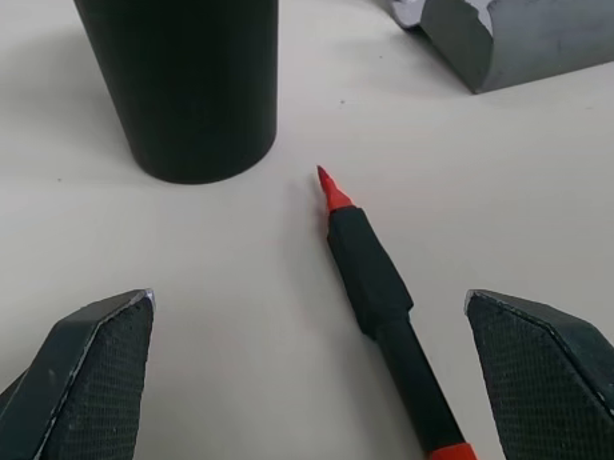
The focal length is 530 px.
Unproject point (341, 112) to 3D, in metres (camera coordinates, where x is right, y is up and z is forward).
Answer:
(0.014, 0.051, 0.234)

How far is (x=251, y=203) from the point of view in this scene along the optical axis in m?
0.195

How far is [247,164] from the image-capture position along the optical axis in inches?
8.00

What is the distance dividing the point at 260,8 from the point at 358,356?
4.34 inches

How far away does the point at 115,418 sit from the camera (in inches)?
2.98

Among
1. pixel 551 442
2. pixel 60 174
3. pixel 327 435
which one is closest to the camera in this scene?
pixel 551 442

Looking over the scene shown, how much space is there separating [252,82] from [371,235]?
66 mm

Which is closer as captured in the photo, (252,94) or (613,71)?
(252,94)

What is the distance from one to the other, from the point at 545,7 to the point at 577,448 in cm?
20.8

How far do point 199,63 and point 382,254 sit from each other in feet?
0.267

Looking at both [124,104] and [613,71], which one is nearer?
[124,104]

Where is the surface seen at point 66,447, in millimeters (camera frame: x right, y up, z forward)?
(-29, -26, 59)

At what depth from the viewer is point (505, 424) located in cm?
9.0

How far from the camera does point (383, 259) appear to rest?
16.2 cm

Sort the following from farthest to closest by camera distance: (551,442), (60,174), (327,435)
(60,174), (327,435), (551,442)

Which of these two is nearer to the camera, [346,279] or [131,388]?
[131,388]

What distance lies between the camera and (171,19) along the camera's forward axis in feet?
0.490

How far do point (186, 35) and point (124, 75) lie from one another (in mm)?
27

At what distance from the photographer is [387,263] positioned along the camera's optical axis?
0.161 m

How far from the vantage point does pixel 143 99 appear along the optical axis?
0.564ft

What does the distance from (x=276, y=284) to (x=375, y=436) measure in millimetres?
56

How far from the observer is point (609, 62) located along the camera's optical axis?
0.848 ft

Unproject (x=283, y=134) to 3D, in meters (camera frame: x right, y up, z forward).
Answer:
(-0.010, 0.040, 0.223)
